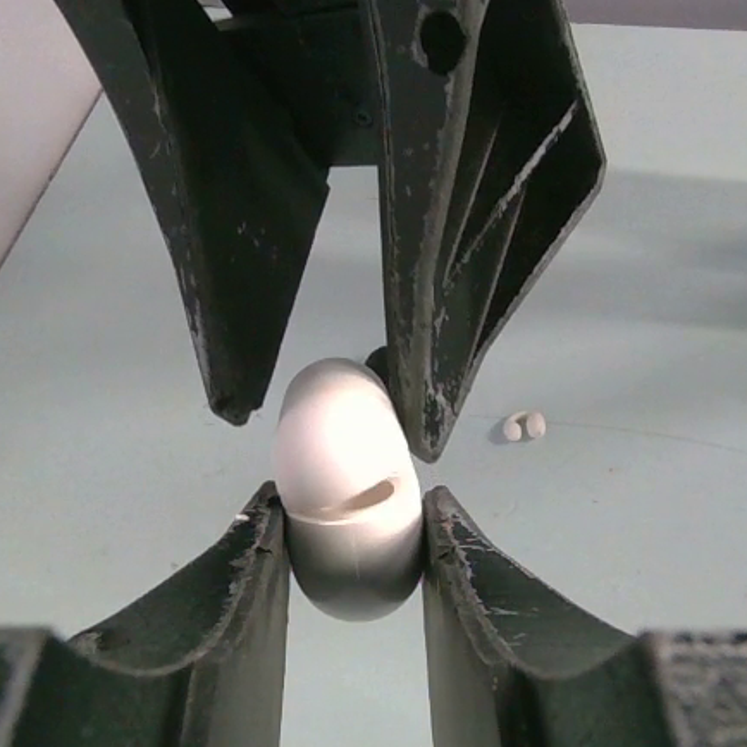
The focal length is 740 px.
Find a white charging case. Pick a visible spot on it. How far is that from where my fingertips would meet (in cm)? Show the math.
Where the fingertips would meet: pixel (363, 506), depth: about 14.9 cm
White charging case: pixel (343, 487), depth: about 12.0 cm
Ahead = object depth - fingertip depth = 12.0 - 14.9 = -2.9 cm
Right of the fingertips: about -0.3 cm
Down from the fingertips: about -0.7 cm
Total distance = sqrt(ahead^2 + right^2 + down^2) = sqrt((-2.9)^2 + (-0.3)^2 + (-0.7)^2) = 3.0 cm
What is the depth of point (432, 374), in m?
0.148
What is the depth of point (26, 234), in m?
0.653
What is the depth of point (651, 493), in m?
0.475
